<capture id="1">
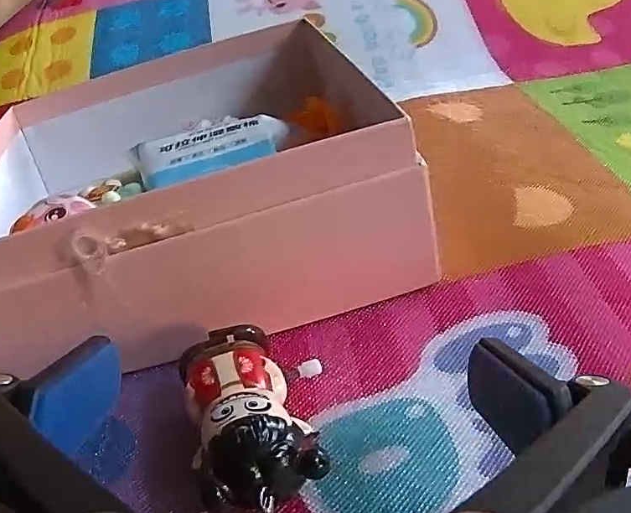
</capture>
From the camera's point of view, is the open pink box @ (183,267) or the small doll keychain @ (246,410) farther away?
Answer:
It would be the open pink box.
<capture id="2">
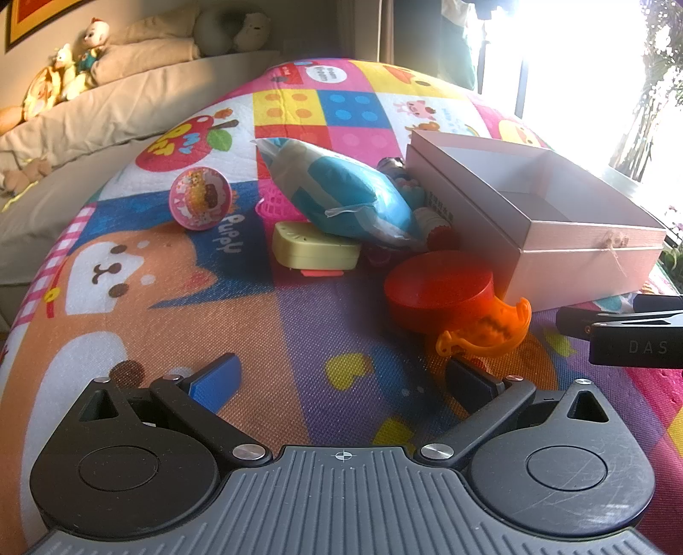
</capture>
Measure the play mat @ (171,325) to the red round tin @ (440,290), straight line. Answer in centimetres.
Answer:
Around 15.3 cm, point to point.
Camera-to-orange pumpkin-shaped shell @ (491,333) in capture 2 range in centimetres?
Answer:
I'd estimate 14.8 cm.
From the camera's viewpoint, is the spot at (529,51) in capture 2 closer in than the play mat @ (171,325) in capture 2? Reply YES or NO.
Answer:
NO
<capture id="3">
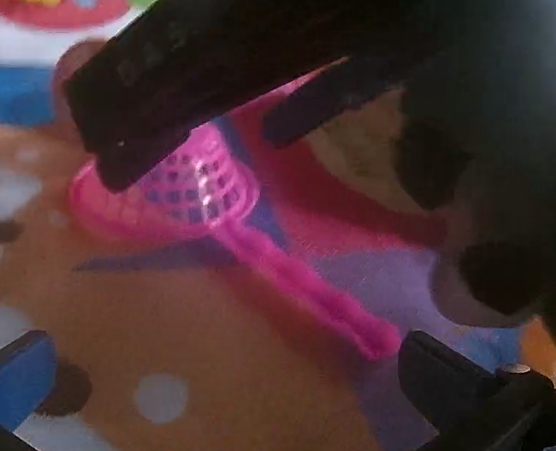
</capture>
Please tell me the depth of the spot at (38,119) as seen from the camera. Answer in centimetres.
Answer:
About 27.7 cm from the camera.
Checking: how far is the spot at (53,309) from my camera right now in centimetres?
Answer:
Estimated at 17.2 cm.
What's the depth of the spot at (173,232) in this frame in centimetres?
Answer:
It's about 21.7 cm away.
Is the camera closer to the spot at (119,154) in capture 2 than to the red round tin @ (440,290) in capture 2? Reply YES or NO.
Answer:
NO
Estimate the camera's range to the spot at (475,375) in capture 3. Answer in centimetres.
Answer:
Depth: 10.6 cm.
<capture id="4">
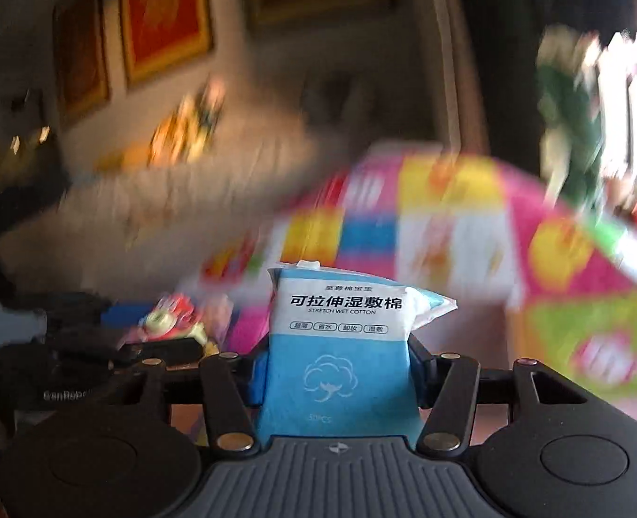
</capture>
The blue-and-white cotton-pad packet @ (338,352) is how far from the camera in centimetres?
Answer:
Maybe 10.8 cm.
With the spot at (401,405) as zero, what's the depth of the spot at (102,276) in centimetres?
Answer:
Depth difference is 104.2 cm.
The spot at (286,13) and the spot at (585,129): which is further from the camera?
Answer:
Farther: the spot at (286,13)
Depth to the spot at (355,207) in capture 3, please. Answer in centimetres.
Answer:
It's roughly 25.6 cm from the lens.
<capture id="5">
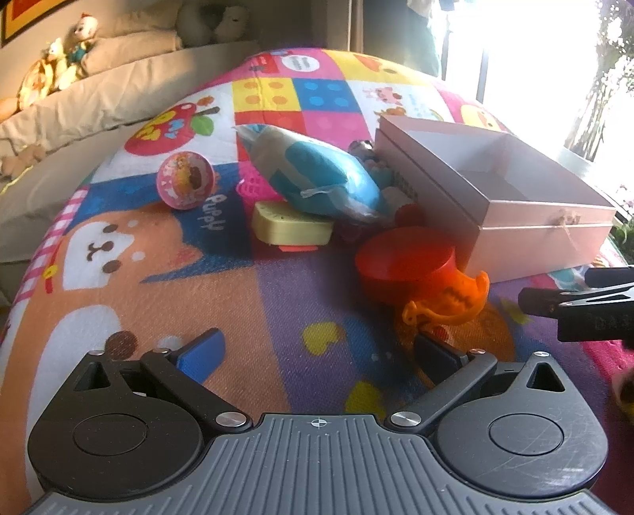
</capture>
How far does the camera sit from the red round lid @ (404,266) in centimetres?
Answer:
Approximately 16.1 cm.
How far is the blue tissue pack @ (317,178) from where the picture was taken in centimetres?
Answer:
Maybe 17.9 cm.
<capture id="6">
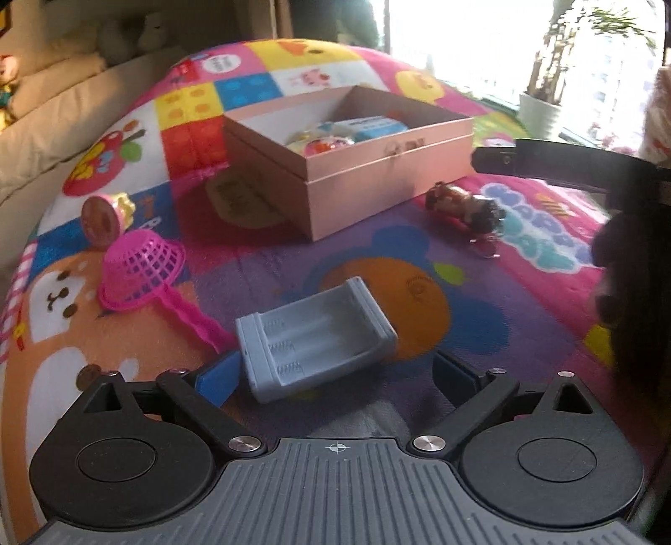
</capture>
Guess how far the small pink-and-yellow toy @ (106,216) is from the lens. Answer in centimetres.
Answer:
The camera is 22.8 cm from the small pink-and-yellow toy @ (106,216).
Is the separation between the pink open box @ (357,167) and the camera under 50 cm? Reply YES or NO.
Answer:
YES
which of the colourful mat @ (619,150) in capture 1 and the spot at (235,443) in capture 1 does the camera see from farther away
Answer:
It's the colourful mat @ (619,150) in capture 1.
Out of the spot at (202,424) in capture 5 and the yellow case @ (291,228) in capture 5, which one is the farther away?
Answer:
The yellow case @ (291,228) in capture 5, it's more distant.
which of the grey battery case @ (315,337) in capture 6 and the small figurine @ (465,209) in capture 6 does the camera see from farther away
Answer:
The small figurine is the farther one.
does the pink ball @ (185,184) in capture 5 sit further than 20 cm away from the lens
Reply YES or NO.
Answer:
YES
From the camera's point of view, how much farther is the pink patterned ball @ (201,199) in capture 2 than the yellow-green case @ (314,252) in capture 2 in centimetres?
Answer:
It's 5.7 cm deeper.
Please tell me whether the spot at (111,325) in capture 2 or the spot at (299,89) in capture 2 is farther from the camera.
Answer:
The spot at (299,89) in capture 2 is the farther one.
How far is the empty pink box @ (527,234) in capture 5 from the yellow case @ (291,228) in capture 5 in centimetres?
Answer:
I get 15.9 cm.
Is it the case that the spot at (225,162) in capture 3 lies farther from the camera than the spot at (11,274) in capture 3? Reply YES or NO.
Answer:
YES
